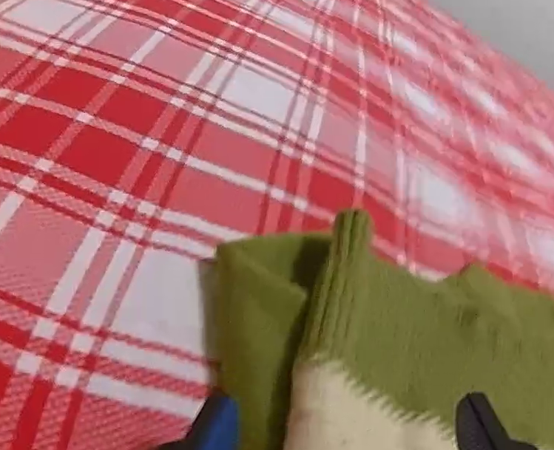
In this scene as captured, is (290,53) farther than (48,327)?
Yes

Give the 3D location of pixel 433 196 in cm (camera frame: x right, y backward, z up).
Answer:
(11.3, -31.6, 2.2)

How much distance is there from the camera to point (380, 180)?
0.290m

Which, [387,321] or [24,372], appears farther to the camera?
[387,321]

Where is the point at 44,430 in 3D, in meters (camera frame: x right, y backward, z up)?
(-0.072, -0.112, -0.058)

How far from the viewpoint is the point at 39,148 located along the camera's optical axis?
17.7cm

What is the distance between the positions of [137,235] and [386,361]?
11.1cm

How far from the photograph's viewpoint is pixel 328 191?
0.253 metres

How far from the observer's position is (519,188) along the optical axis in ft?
1.428

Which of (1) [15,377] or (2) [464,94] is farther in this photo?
(2) [464,94]

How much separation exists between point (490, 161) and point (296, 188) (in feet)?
0.959

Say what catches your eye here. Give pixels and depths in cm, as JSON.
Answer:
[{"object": "small striped knit garment", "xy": [395, 447], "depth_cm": 14.1}, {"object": "red-and-white plaid blanket", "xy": [24, 114], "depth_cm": 18.4}]

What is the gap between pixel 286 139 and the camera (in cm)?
26.6

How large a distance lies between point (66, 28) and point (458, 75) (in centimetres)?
55.2

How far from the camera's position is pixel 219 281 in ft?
0.560

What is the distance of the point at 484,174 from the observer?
1.316 feet

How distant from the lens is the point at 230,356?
0.151m

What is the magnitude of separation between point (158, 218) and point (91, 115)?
69 millimetres
